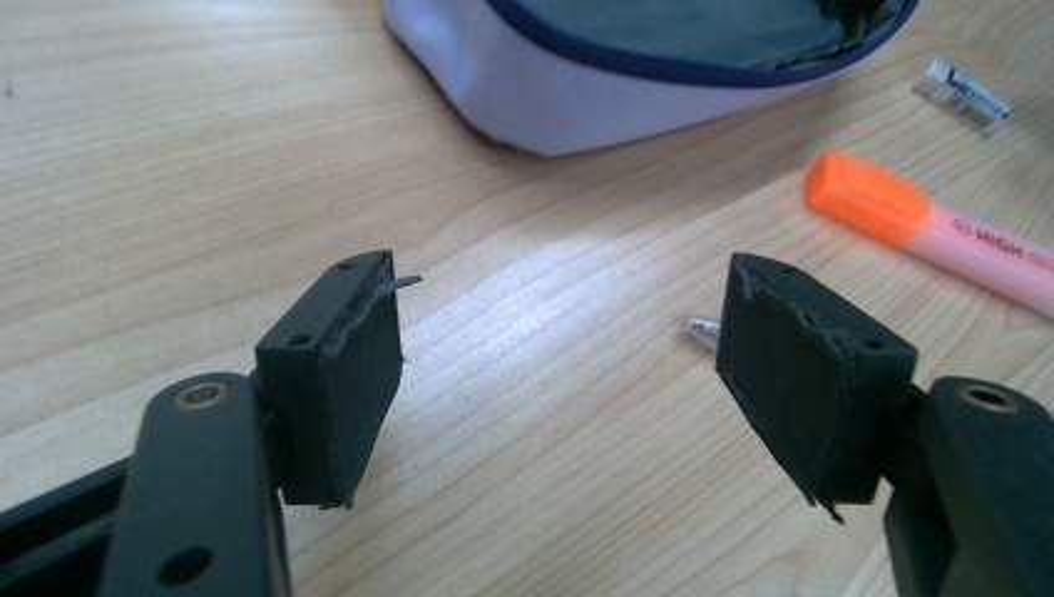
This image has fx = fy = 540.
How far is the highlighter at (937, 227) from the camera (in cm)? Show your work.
Actual span ≈ 2.0 cm
Endpoints: (924, 257), (946, 209)
Apparent span = √((946 − 924)² + (257 − 209)²) = 53 px
Depth = focal length × actual span ÷ apparent span = 540 × 2.0 ÷ 53 = 20.4 cm
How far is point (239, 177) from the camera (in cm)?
14.8
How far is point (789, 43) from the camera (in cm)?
23.6
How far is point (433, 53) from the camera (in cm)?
17.2
